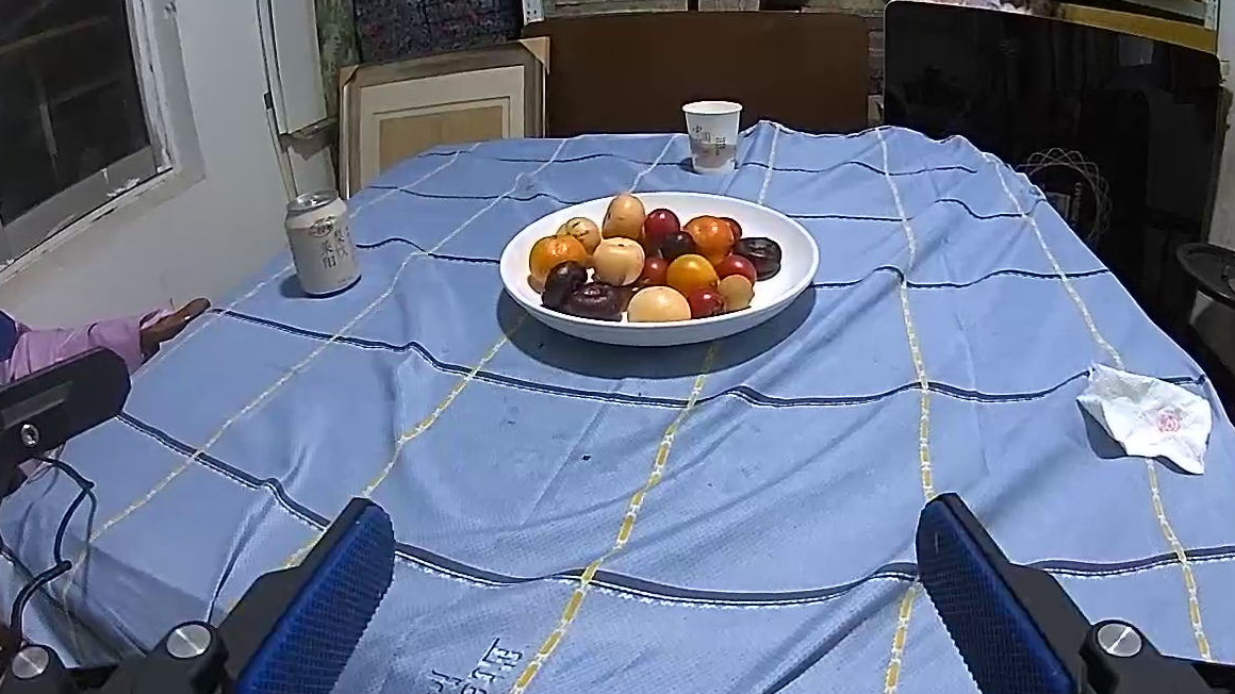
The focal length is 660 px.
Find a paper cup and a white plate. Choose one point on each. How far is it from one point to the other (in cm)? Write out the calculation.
Paper cup: pixel (715, 124), depth: about 77.1 cm
White plate: pixel (757, 220), depth: about 59.5 cm
Difference across the image: about 14.8 cm
Depth difference = 77.1 - 59.5 = 17.6 cm
Distance = sqrt(difference across the image^2 + depth difference^2) = sqrt(14.8^2 + 17.6^2) = 23.0 cm
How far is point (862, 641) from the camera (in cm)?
24.0
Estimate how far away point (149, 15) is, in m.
1.095
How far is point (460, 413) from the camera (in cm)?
40.9
